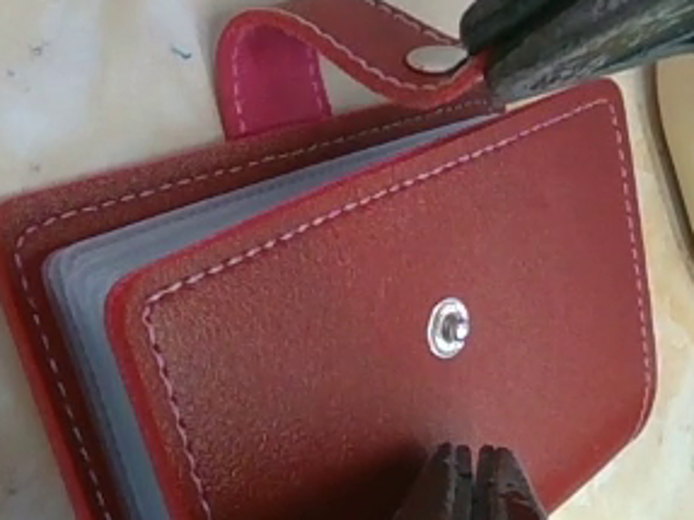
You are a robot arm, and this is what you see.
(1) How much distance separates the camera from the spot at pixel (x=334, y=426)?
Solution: The spot at pixel (x=334, y=426) is at a depth of 5.1 in.
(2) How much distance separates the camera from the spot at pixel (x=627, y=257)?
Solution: The spot at pixel (x=627, y=257) is at a depth of 7.1 in.
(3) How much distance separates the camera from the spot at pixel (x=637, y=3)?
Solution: The spot at pixel (x=637, y=3) is at a depth of 4.9 in.
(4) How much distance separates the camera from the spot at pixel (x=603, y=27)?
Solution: The spot at pixel (x=603, y=27) is at a depth of 5.1 in.
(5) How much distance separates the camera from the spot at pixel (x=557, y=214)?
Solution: The spot at pixel (x=557, y=214) is at a depth of 6.4 in.
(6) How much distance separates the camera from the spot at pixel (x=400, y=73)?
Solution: The spot at pixel (x=400, y=73) is at a depth of 5.6 in.
